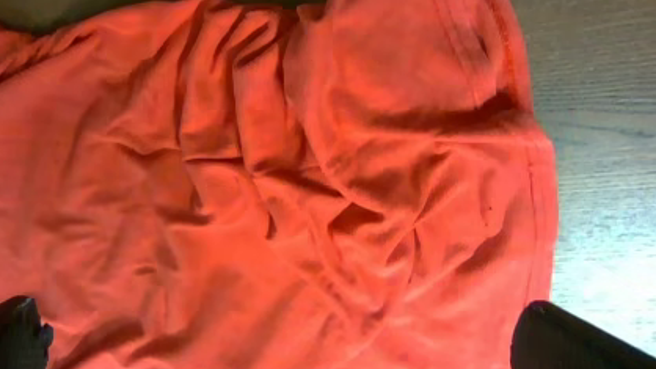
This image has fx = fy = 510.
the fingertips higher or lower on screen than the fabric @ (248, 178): lower
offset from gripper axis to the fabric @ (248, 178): left 1.9 cm / down 8.1 cm
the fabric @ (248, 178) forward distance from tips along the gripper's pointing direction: 20.4 cm
